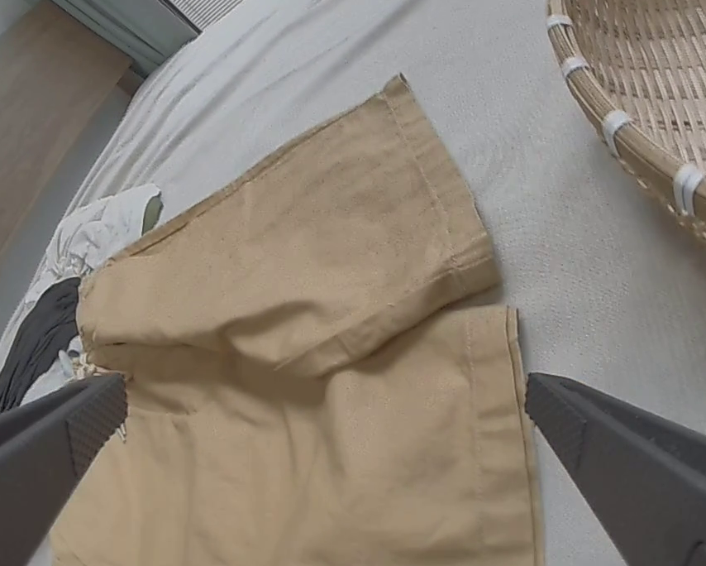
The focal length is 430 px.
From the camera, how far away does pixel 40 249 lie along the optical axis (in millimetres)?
1003

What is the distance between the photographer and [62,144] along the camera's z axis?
1.040 meters

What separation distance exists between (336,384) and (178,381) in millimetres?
166

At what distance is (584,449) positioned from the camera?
81 millimetres

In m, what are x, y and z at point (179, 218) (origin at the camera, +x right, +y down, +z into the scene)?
(-0.207, -0.072, 0.487)

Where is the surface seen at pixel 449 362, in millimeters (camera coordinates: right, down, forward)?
(46, 39, 211)

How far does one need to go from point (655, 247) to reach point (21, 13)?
1.718m

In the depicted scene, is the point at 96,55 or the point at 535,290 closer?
the point at 535,290

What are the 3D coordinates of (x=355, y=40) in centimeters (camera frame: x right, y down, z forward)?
(0.5, -27.3, 43.8)

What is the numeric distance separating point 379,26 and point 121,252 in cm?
43.2

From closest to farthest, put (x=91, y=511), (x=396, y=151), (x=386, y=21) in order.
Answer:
(x=396, y=151), (x=91, y=511), (x=386, y=21)

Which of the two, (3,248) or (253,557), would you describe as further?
(3,248)

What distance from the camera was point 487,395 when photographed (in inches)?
7.57

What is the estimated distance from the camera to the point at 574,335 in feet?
0.597

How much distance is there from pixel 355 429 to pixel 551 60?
0.256 m

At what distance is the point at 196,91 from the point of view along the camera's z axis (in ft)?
2.522

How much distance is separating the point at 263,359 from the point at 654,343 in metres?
0.200

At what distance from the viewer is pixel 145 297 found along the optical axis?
0.403 m

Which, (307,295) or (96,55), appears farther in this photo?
(96,55)

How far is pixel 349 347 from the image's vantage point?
0.745ft

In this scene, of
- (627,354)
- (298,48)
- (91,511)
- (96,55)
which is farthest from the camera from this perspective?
(96,55)

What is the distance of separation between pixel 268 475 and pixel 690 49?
0.347m

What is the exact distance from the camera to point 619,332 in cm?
16.9
